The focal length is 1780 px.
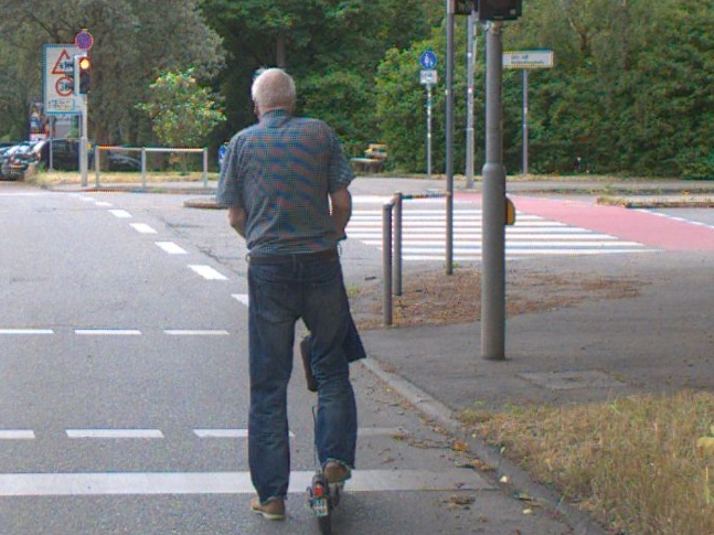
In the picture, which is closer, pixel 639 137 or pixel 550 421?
pixel 550 421

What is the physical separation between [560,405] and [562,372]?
183 cm

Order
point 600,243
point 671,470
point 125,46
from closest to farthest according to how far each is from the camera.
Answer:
point 671,470, point 600,243, point 125,46

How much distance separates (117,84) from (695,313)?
3831cm

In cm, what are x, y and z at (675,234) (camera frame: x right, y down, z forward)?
(463, -48, 2668)

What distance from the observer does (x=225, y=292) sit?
17.6m

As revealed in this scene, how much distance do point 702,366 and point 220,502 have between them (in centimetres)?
488

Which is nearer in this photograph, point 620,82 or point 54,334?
point 54,334

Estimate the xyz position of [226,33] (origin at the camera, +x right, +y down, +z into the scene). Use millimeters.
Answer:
(-4471, -7663, 61038)

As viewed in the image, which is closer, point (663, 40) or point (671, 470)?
point (671, 470)

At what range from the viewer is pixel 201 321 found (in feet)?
49.9

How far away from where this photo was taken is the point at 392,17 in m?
65.5

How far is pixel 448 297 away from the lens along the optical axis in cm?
1728

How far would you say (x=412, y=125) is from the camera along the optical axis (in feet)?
158

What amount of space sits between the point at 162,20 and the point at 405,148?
8.33 m

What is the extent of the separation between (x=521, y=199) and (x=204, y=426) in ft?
82.9

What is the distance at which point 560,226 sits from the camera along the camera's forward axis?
90.2ft

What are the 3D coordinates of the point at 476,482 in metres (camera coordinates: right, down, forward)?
(0.54, 0.94, 8.40)

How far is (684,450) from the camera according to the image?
7.48 m

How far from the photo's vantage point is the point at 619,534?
714cm

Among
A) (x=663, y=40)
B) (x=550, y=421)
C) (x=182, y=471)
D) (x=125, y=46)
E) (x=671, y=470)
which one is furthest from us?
(x=125, y=46)

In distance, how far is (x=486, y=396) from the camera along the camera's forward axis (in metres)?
10.7

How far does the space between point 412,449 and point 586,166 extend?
36.4m
